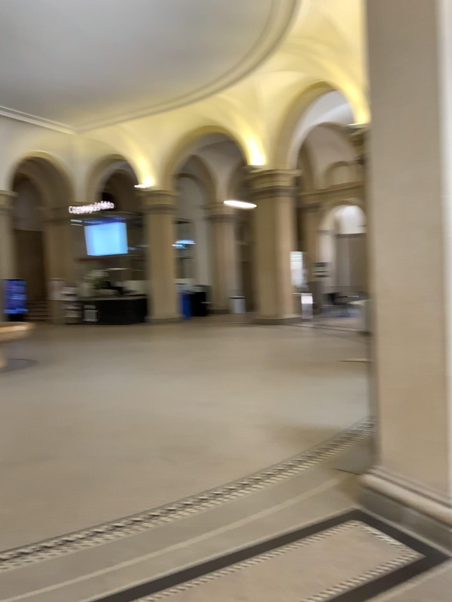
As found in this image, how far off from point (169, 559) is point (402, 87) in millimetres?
2932

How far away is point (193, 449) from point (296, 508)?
4.66ft

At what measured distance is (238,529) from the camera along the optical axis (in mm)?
3002

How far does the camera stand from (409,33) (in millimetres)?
2795

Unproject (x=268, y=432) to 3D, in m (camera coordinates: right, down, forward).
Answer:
(0.39, 1.27, 4.77)

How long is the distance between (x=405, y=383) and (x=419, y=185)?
115 cm

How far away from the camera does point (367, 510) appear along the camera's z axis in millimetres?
3150

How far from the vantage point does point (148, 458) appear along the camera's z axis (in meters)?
4.26

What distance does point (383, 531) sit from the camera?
290 cm

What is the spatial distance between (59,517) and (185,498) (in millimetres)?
835

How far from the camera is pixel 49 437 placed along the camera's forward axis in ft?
16.1

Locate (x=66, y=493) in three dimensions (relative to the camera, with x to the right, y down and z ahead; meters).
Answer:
(-1.16, 1.41, 3.63)

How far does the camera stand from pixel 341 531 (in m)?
2.92

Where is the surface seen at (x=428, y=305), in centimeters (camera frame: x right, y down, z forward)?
(112, 4, 280)

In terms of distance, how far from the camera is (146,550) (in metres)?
2.83

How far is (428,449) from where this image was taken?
2.83 metres

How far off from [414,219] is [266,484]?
6.89 feet
